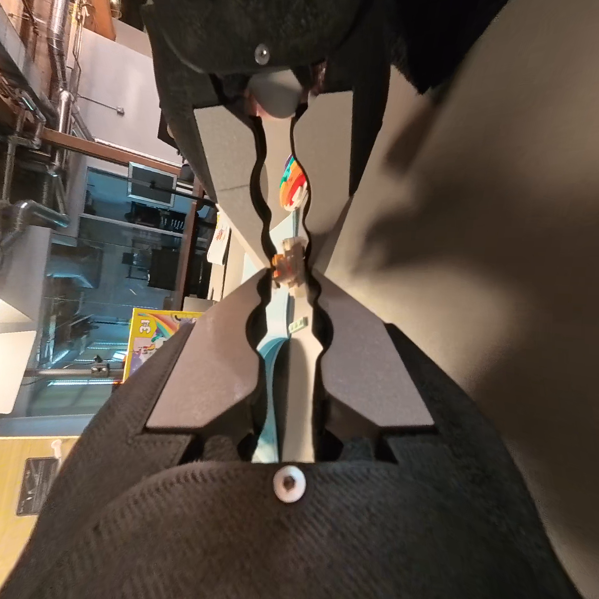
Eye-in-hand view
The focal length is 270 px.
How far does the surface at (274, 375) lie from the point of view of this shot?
0.268 m
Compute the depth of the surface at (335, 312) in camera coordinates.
0.101 m
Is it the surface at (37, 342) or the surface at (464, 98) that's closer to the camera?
the surface at (464, 98)
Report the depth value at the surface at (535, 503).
0.086 m
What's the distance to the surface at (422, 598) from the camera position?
0.039 m
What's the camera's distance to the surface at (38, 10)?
3.916 m
